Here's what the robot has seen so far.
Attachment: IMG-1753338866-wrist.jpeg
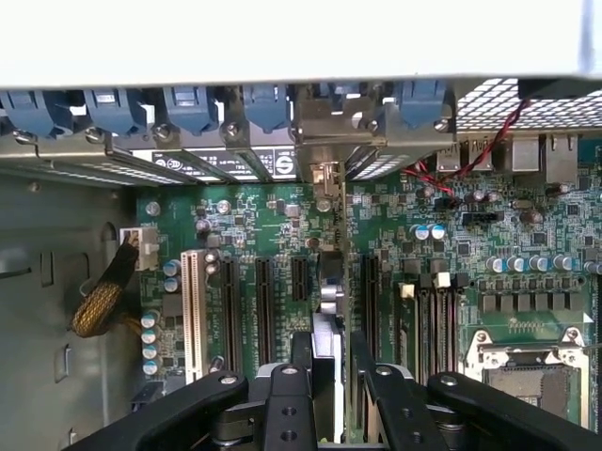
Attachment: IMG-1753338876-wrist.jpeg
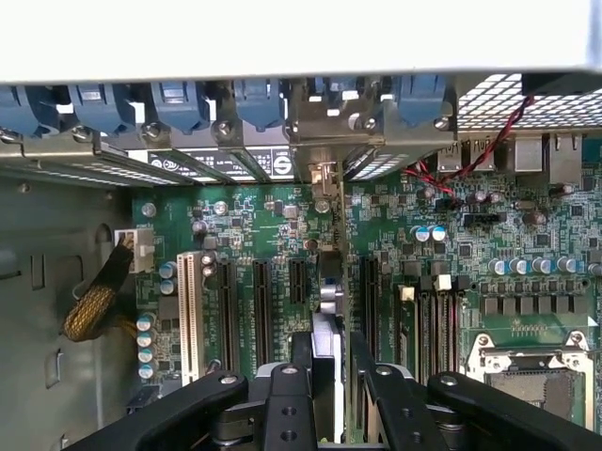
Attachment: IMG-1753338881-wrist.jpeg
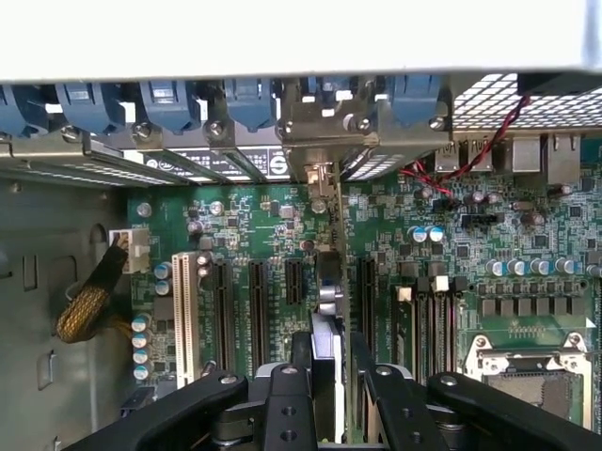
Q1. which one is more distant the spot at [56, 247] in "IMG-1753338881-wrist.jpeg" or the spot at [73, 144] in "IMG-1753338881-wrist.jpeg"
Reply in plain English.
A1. The spot at [56, 247] in "IMG-1753338881-wrist.jpeg" is further away.

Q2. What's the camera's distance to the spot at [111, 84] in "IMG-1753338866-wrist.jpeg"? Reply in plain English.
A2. Roughly 0.066 metres.

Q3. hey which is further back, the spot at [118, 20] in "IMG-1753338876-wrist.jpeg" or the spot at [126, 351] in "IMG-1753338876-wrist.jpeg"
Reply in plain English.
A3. The spot at [126, 351] in "IMG-1753338876-wrist.jpeg" is further away.

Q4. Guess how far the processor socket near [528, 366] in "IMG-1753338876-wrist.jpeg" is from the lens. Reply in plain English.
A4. 0.215 metres from the camera.

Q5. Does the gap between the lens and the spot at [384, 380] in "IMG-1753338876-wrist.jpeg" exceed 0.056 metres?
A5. Yes

